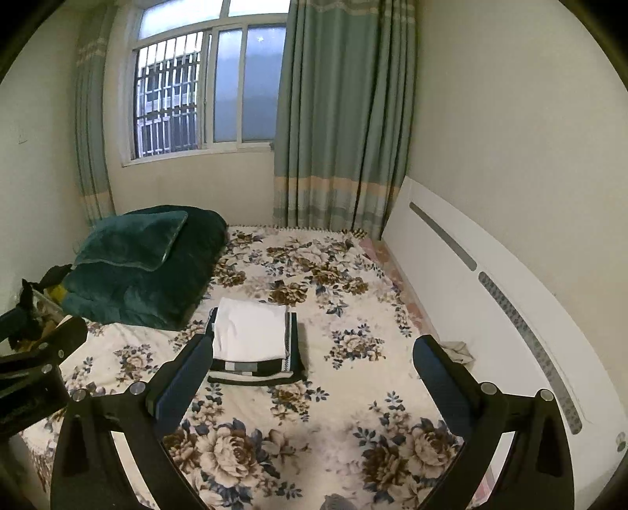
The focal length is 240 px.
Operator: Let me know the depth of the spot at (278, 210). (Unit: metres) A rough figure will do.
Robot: around 1.58 m
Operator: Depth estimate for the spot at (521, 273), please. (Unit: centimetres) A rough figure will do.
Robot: around 54 cm
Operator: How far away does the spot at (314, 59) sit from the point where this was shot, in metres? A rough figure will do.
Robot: around 1.06 m
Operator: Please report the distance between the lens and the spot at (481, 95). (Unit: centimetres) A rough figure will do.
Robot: around 62 cm
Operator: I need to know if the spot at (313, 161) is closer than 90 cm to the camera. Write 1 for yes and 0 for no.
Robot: 0
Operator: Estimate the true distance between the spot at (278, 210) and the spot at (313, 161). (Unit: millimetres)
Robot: around 402 mm
